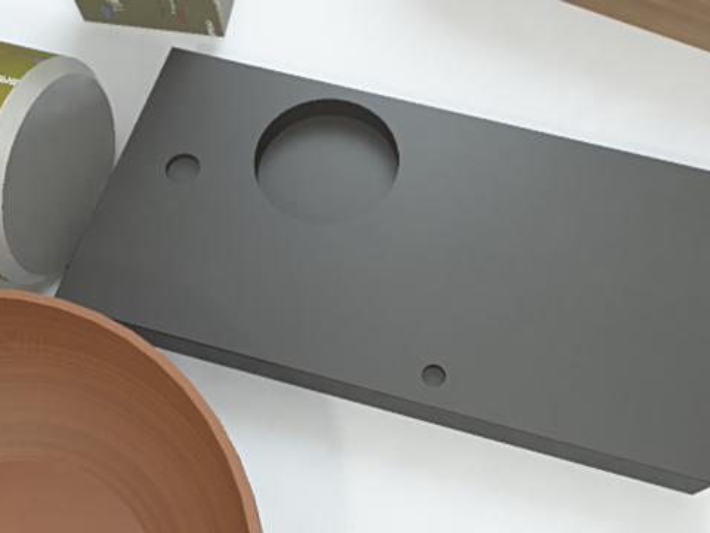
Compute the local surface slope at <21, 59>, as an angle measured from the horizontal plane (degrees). Roughly 32°
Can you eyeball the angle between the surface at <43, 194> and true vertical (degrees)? Roughly 0°
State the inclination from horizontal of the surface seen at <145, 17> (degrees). Roughly 90°
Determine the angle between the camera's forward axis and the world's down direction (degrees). Roughly 24°
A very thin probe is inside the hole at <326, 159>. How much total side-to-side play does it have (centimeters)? Roughly 5 cm
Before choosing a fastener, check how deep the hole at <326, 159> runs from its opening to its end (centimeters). Roughly 1 cm
